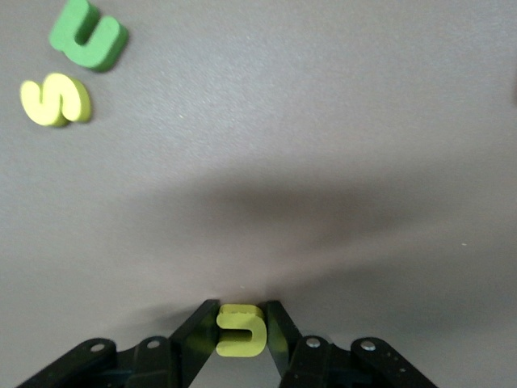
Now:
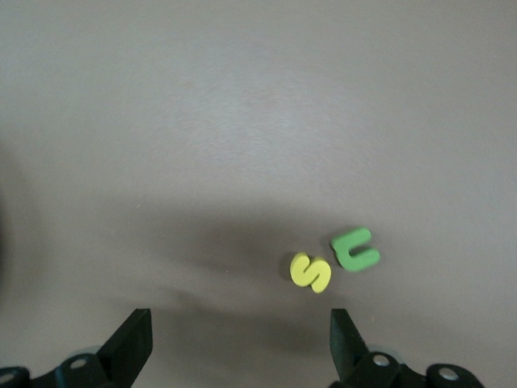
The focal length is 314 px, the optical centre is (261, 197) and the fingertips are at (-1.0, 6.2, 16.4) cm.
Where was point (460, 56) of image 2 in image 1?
out of view
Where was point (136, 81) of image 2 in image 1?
out of view
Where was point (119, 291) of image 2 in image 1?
out of view
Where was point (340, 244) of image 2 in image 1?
[58, 36]
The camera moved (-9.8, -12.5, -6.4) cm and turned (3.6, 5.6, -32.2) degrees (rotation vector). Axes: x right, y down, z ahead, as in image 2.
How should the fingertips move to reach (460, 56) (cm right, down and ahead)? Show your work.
Same point in image 1: out of view, so can't triangulate
Depth by eye ≈ 19.0 cm
Right of the camera ≈ 12.2 cm
Down from the camera ≈ -8.7 cm
Offset = (right, down, depth) - fingertips = (12.2, -8.7, 19.0) - (-1.0, 6.2, 16.4) = (13.2, -14.9, 2.6) cm
Between the fingers? no
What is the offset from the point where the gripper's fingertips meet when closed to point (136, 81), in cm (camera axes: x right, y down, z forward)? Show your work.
Same point in image 1: out of view, so can't triangulate
Depth by eye ≈ 18.8 cm
Right of the camera = (x - centre x) × depth / focal length = (136 - 261) × 18.8 / 314 = -7.5 cm
Down from the camera = (y - centre y) × depth / focal length = (81 - 197) × 18.8 / 314 = -6.9 cm
Offset = (right, down, depth) - fingertips = (-7.5, -6.9, 18.8) - (-1.0, 6.2, 16.4) = (-6.5, -13.1, 2.4) cm
Between the fingers? no
